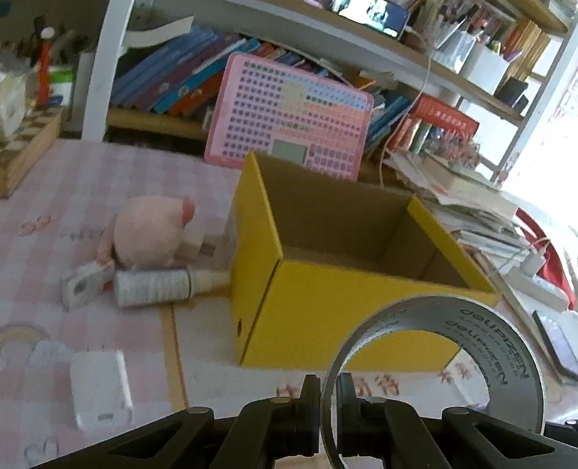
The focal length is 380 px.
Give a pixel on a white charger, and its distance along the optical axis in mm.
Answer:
(101, 390), 225 mm

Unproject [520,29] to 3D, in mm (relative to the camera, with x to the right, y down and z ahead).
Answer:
(560, -558, 740)

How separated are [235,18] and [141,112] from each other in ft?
1.032

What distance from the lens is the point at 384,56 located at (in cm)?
79.1

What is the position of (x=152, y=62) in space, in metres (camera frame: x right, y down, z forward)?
(-0.270, -0.340, 0.654)

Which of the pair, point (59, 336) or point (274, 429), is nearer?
point (274, 429)

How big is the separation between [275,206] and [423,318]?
13.84 inches

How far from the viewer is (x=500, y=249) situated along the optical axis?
29.27 inches

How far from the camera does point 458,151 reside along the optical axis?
2.976ft

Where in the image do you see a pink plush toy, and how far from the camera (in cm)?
(148, 235), 34.5 cm

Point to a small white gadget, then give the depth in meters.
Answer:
(82, 286), 0.306 meters

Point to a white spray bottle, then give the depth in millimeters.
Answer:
[158, 287], 333 millimeters

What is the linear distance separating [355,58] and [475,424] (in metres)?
0.951

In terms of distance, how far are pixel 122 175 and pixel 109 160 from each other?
61 millimetres

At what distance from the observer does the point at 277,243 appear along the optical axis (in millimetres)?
277

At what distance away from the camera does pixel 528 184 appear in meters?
1.326

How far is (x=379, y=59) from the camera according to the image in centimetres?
88.7

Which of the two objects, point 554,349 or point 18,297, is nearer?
point 18,297

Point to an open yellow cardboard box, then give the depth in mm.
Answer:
(331, 306), 292 mm

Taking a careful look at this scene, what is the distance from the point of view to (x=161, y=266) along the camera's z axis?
14.43 inches

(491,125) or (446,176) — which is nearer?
(446,176)

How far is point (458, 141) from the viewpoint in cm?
90.8

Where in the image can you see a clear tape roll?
(493, 347)
